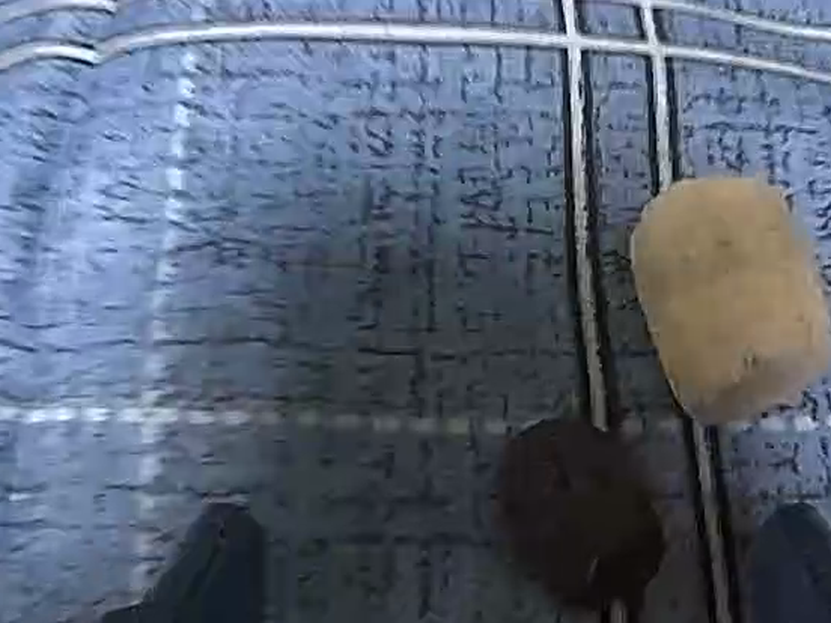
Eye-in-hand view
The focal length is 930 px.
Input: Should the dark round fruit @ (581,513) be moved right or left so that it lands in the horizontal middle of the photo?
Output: Left.
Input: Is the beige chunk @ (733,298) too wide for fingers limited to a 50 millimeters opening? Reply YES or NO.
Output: NO.
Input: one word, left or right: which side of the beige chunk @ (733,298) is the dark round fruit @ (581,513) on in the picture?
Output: Left.
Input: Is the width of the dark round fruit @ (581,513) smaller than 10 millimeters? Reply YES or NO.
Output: NO.
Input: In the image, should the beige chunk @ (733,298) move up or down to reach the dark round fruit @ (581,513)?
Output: Down.
